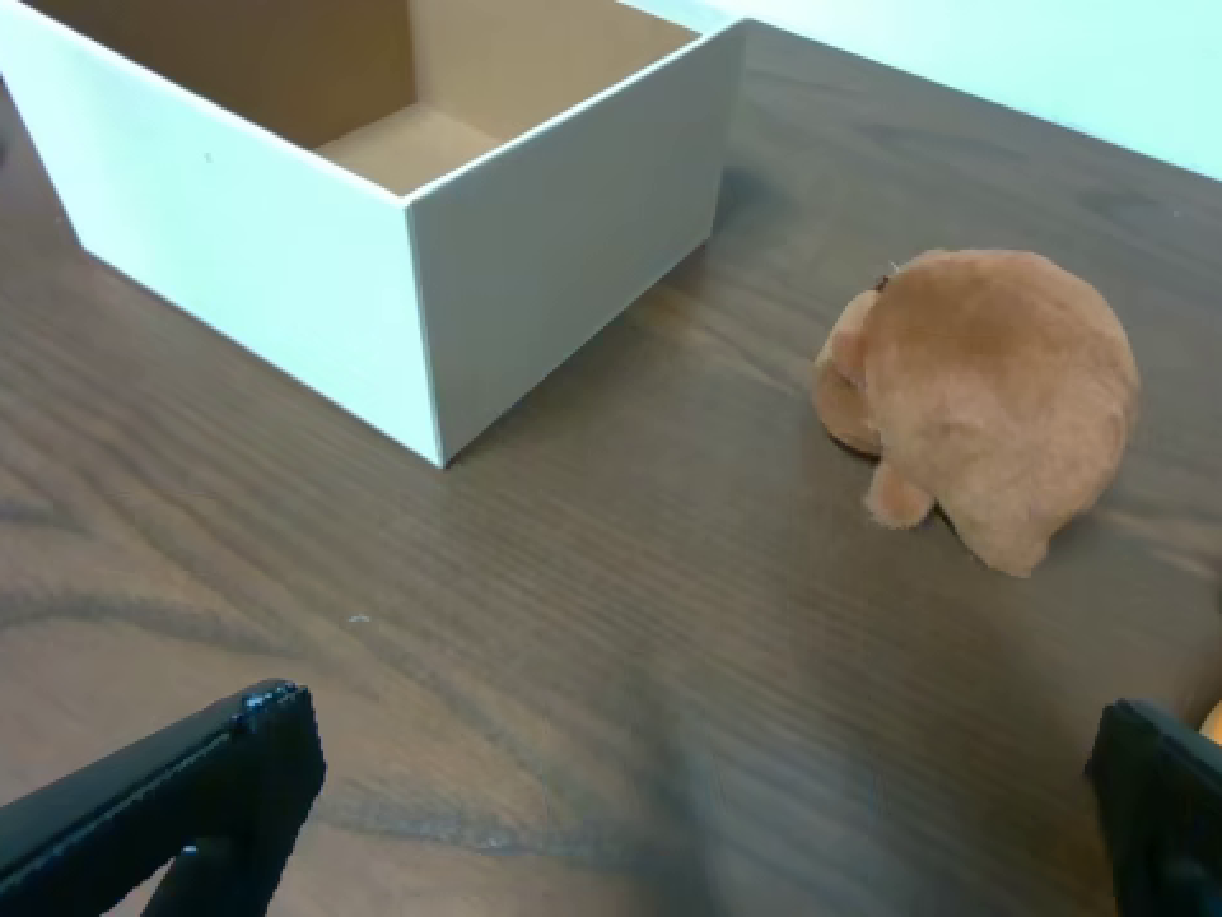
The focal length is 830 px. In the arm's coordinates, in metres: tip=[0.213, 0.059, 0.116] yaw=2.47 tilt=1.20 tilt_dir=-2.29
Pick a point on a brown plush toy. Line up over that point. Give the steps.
Brown plush toy: pixel (978, 383)
Going straight down, the gripper lands: below the picture
Gap right in the picture ≈ 0.091 m
Gap up in the picture ≈ 0.148 m
Picture right, in the arm's axes = (cos(yaw), sin(yaw)) = (cos(2.47), sin(2.47)) = (-0.783, 0.622)
Picture up, in the arm's axes = (-sin(yaw), cos(yaw)) = (-0.622, -0.783)
Move = gap right · picture right + gap up · picture up = 0.091 · (-0.783, 0.622) + 0.148 · (-0.622, -0.783) = (-0.163, -0.059) m
Goal = tip + move = (0.213, 0.059) + (-0.163, -0.059) = (0.050, 0.000) m
Distance to move = √((-0.163)² + (-0.059)²) = 0.173 m
Already lined up (within 0.02 m)? 0.173 ≥ 0.02, so no
